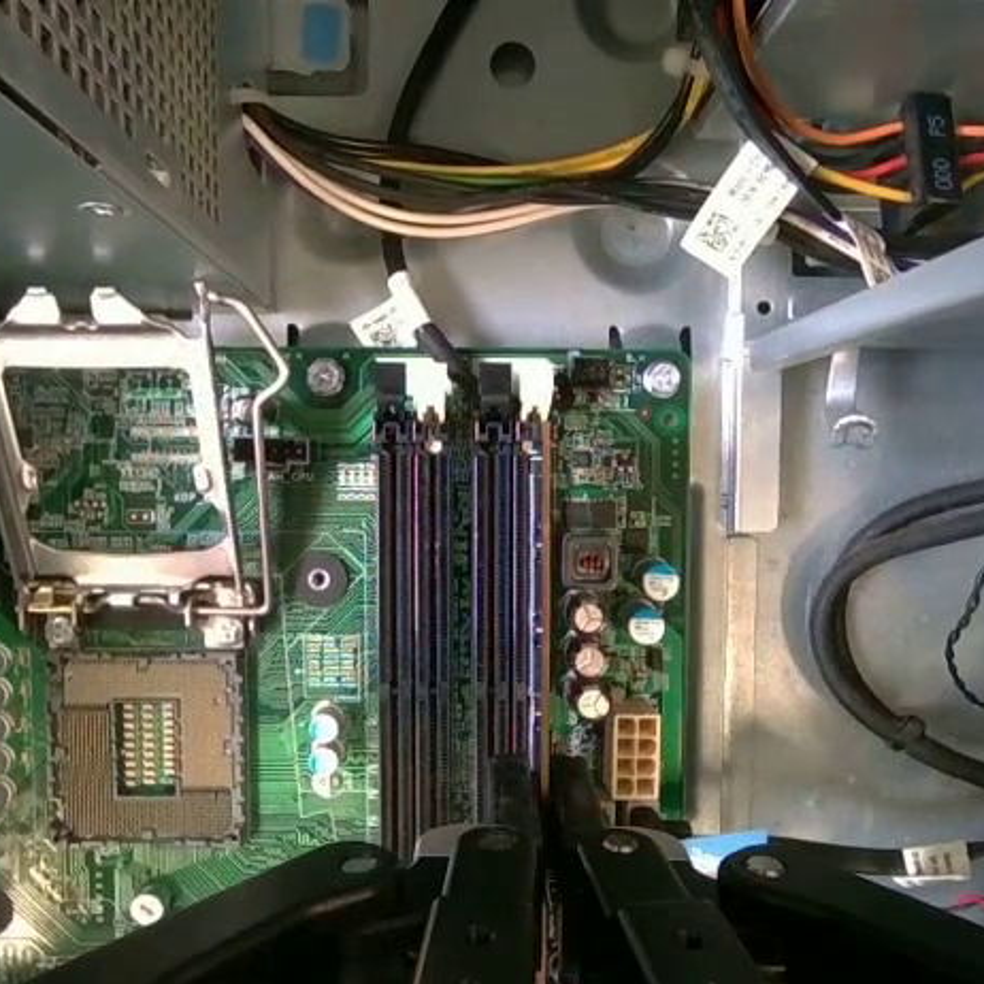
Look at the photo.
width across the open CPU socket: 1.6 inches
